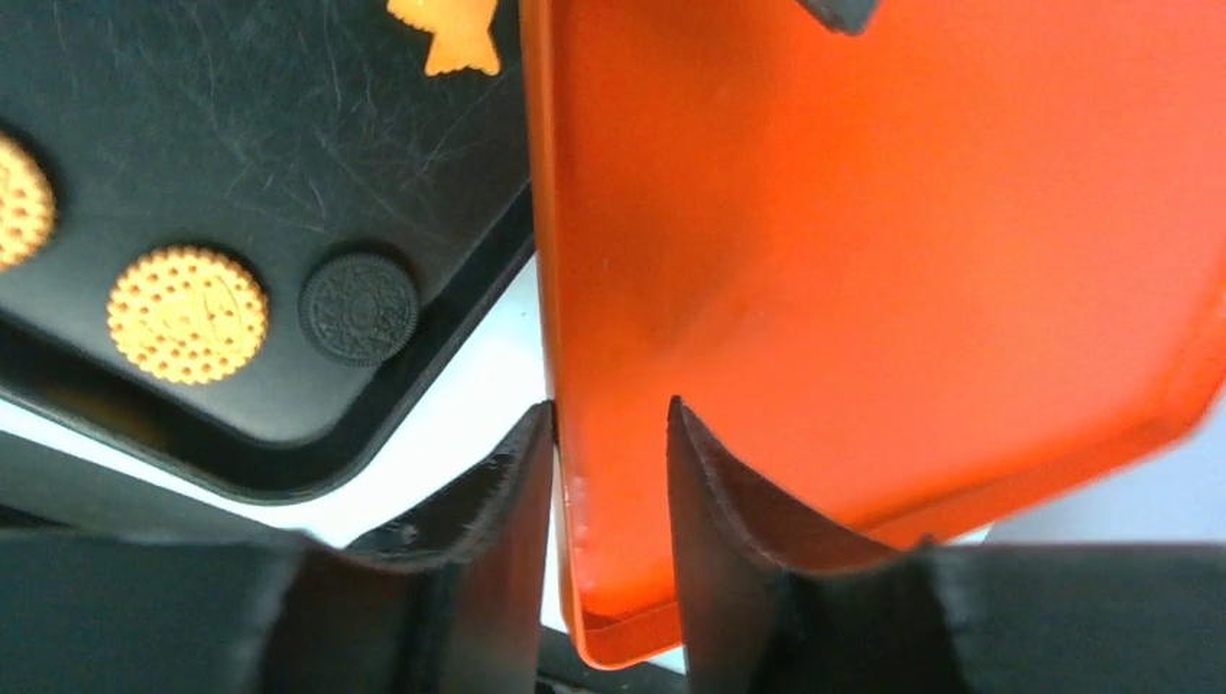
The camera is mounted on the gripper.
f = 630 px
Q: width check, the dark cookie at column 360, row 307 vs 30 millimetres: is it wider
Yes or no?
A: Yes.
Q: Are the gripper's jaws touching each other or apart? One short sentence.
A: The gripper's jaws are apart.
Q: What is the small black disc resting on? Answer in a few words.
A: the black tray
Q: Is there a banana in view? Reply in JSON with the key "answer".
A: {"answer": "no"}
